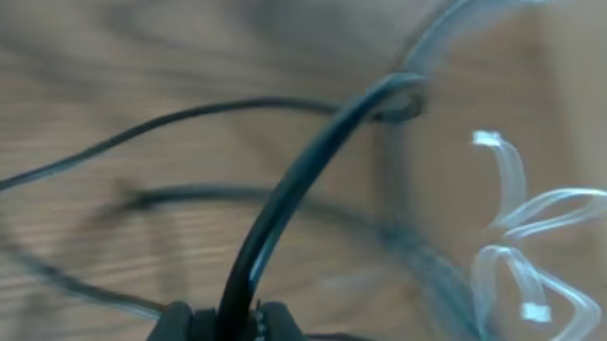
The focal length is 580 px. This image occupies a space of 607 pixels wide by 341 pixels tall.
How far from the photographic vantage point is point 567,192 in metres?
0.816

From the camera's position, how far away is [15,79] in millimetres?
312

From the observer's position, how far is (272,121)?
0.454 metres

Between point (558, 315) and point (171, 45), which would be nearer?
point (171, 45)

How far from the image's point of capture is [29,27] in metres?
0.323

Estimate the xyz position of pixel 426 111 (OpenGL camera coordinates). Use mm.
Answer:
(125, 63, -615)

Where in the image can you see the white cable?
[529, 315]

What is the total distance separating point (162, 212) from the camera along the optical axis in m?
0.368

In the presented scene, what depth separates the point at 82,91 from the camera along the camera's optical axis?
0.341 metres

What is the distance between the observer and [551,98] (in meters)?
0.848

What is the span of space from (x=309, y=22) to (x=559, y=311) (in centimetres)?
46.9

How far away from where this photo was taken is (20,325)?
0.959ft

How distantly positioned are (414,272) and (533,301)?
0.718 ft

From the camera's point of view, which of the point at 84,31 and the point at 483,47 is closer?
the point at 84,31

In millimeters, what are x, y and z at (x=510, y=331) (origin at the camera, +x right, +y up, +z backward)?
(211, -165, -641)

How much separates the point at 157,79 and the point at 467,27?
1.519 feet

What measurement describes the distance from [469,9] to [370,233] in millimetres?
367

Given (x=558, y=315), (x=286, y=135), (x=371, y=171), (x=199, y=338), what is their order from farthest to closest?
(x=558, y=315) > (x=371, y=171) > (x=286, y=135) > (x=199, y=338)

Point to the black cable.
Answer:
(299, 174)
